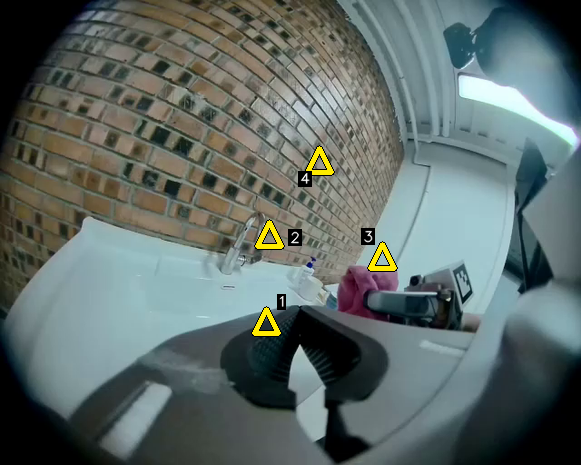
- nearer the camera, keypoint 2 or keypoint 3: keypoint 2
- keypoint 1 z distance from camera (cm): 7.6
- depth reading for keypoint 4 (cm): 62.6
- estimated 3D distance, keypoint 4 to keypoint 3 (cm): 126.7
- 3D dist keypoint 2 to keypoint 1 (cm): 56.5
